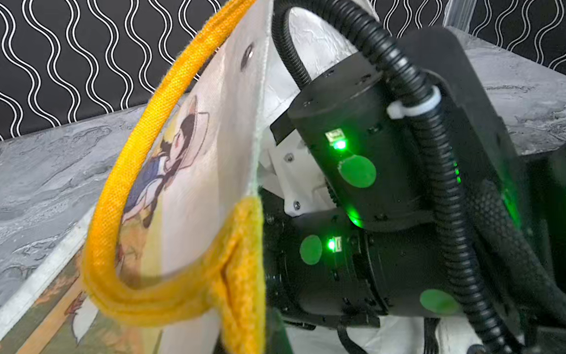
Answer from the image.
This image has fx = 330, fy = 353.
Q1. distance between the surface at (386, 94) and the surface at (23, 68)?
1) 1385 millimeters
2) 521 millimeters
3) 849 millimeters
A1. 2

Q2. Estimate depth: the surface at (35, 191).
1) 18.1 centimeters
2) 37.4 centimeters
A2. 2

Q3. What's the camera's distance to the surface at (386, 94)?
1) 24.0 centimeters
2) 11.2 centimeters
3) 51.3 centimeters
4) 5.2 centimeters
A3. 2

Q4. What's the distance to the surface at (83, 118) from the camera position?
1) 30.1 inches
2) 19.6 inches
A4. 2

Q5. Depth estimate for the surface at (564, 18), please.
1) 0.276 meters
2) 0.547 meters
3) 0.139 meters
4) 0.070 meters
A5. 2

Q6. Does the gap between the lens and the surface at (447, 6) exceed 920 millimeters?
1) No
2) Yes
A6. 1

